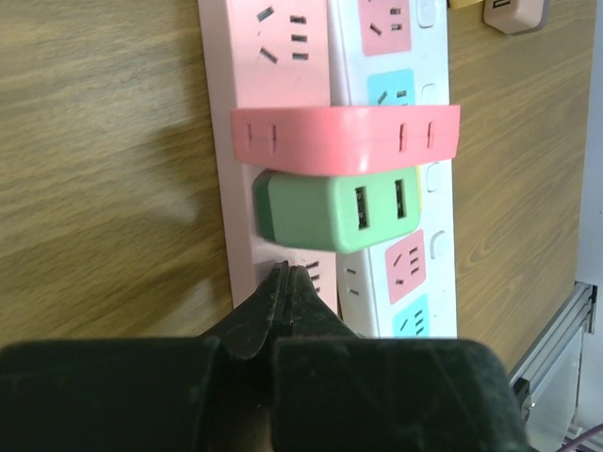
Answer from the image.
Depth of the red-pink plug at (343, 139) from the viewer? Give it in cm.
Roughly 8.7 centimetres from the viewpoint.

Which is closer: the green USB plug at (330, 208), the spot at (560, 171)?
The green USB plug at (330, 208).

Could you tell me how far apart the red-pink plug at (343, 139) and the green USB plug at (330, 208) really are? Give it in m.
approx 0.022 metres

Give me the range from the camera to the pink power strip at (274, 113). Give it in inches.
It's 3.7 inches away.

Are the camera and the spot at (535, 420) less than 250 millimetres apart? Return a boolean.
False

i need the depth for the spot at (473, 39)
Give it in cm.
Its depth is about 25.6 centimetres.

